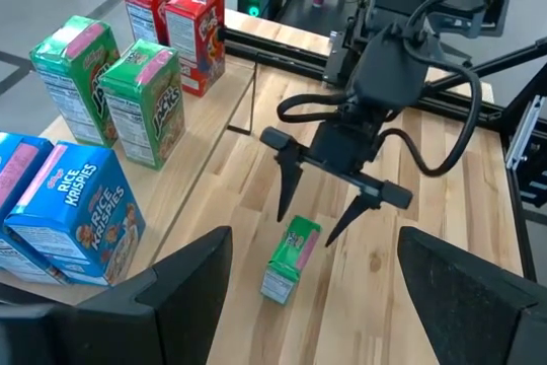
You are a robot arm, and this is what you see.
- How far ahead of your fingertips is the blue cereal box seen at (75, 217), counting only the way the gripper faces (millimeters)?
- approximately 100 mm
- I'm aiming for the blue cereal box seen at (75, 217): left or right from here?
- left
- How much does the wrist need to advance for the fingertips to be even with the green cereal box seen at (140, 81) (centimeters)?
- approximately 21.2 cm
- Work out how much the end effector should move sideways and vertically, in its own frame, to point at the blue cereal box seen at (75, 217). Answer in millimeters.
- left by 153 mm, down by 39 mm
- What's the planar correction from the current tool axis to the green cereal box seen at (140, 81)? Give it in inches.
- left by 5.7 in, up by 1.7 in
